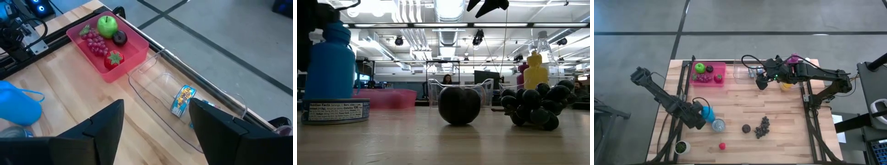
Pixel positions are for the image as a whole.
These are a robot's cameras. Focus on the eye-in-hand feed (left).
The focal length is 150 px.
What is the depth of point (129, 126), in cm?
41.5
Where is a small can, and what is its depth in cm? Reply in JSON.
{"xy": [183, 99], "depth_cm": 36.2}
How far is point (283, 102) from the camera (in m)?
1.351
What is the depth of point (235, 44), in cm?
173.7
